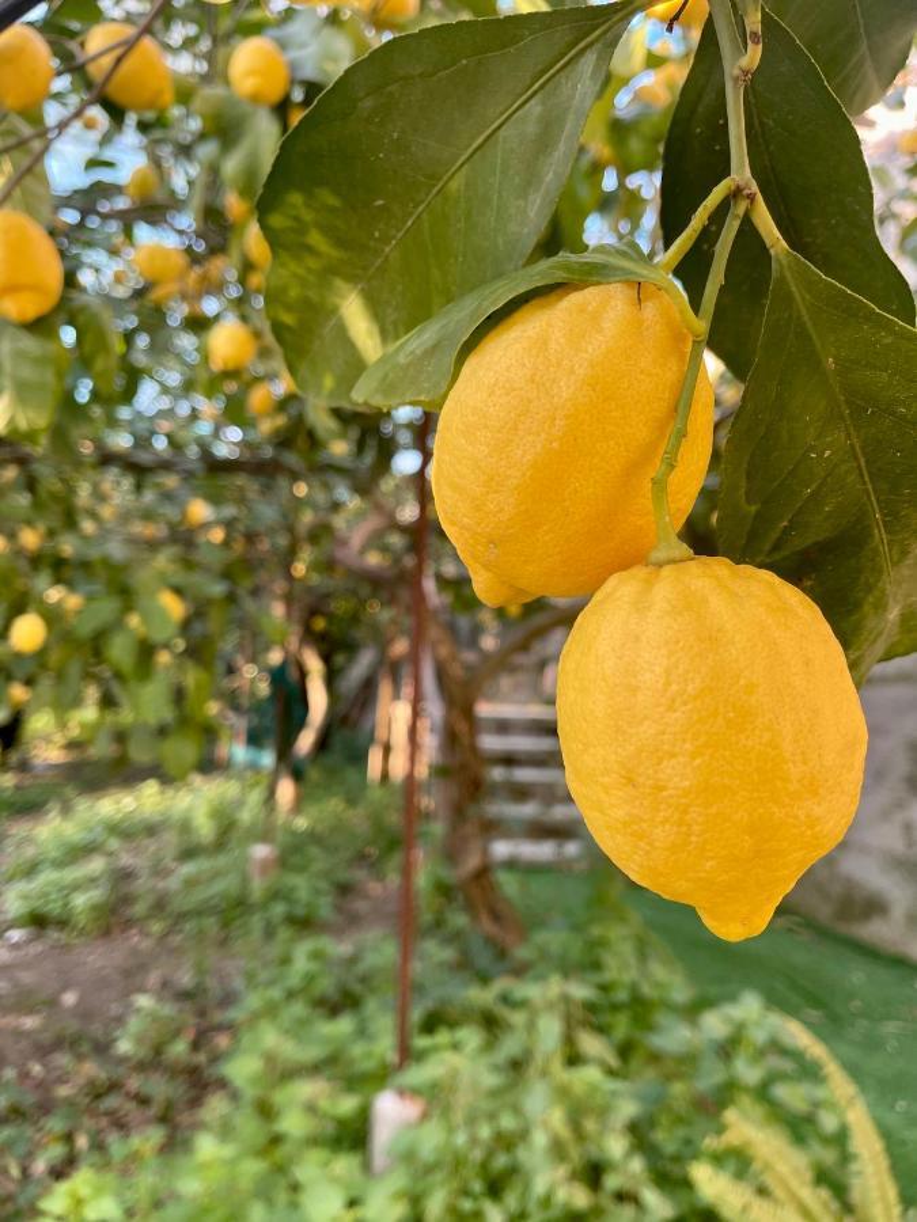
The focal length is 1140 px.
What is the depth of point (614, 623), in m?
0.275
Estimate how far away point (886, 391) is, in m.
0.293
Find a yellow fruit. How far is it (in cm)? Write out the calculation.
Location: (709, 735)
Edges: (669, 566), (758, 933)
Size in pixels = sqrt((758 - 669)^2 + (933 - 566)^2) = 378 px
True size ≈ 8.9 cm
Distance = focal length * true size / size in pixels = 1140 * 8.9 / 378 = 26.8 cm
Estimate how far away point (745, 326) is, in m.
0.379
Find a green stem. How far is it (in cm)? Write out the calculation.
Location: (685, 399)
Edges: (655, 562), (734, 196)
Size in pixels = sqrt((734 - 655)^2 + (562 - 196)^2) = 374 px
True size ≈ 9.0 cm
Distance = focal length * true size / size in pixels = 1140 * 9.0 / 374 = 27.4 cm
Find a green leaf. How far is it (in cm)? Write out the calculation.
Location: (465, 315)
Edges: (353, 394), (636, 245)
Size in pixels = sqrt((636 - 353)^2 + (394 - 245)^2) = 320 px
True size ≈ 8.3 cm
Distance = focal length * true size / size in pixels = 1140 * 8.3 / 320 = 29.6 cm
